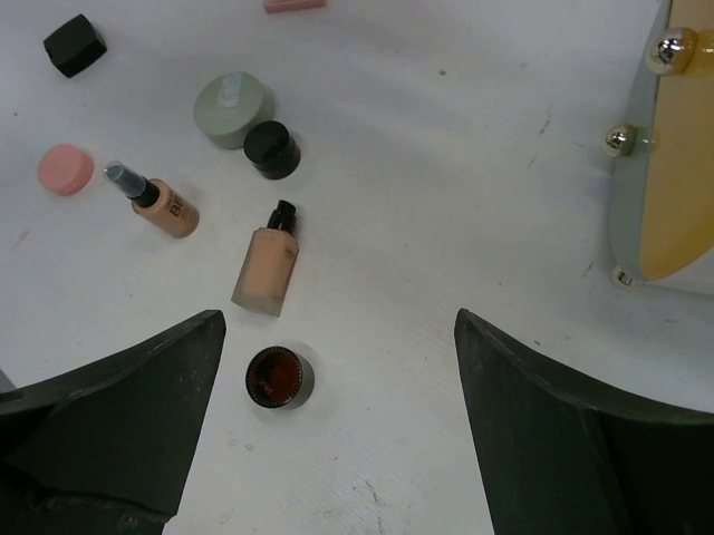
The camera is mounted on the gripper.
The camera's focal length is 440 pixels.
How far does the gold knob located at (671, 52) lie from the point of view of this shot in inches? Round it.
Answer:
9
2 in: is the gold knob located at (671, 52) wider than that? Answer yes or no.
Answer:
No.
